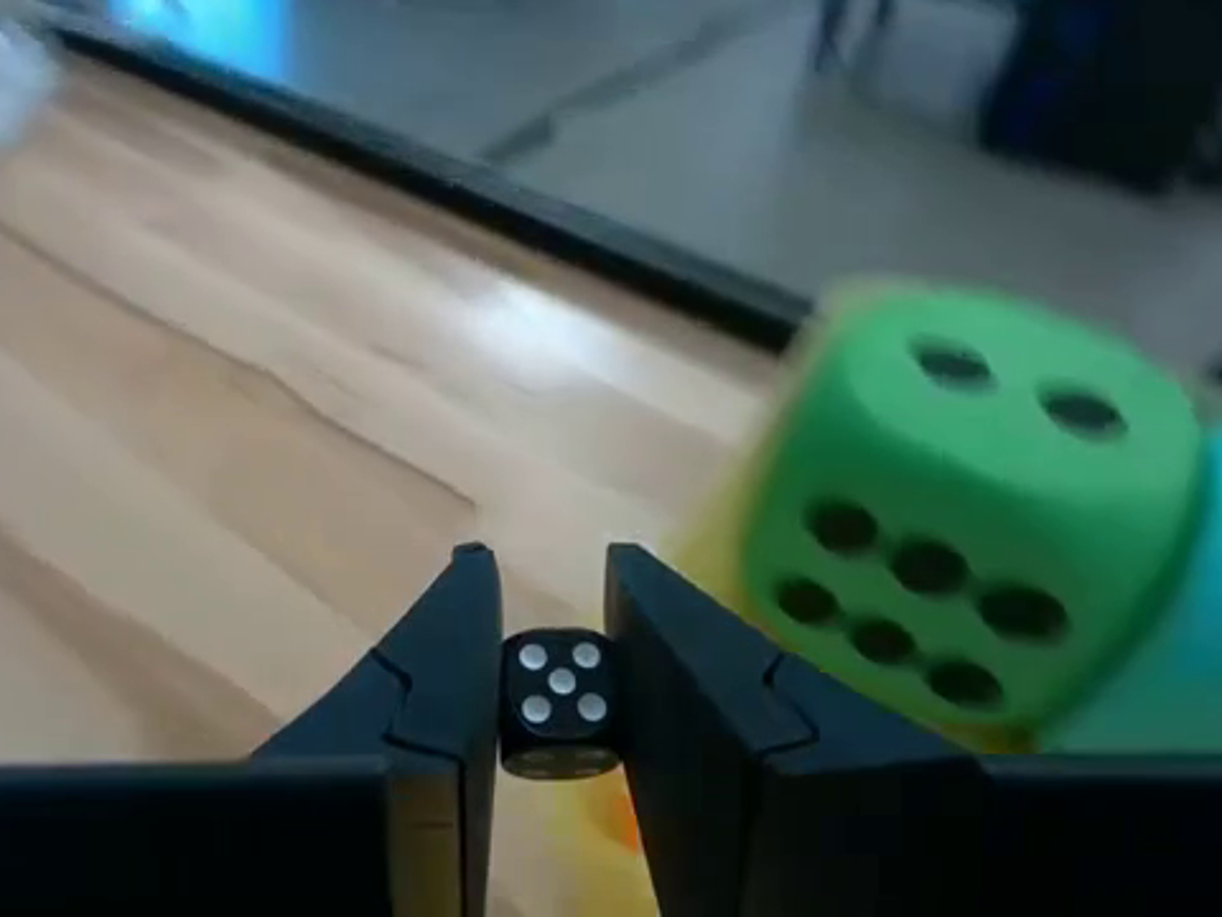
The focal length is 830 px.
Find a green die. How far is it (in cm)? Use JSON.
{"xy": [971, 520], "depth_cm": 16.9}
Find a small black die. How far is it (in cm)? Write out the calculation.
Pixel: (558, 691)
Endpoints: (558, 630), (558, 778)
Span in pixels = 778 - 630 = 148 px
Real span ≈ 1.6 cm
Depth = focal length × real span / span in pixels = 830 × 1.6 / 148 = 9.0 cm
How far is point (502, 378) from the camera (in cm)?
30.7
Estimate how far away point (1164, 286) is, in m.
1.857
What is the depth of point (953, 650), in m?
0.188
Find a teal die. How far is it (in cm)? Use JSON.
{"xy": [1210, 686], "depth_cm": 15.5}
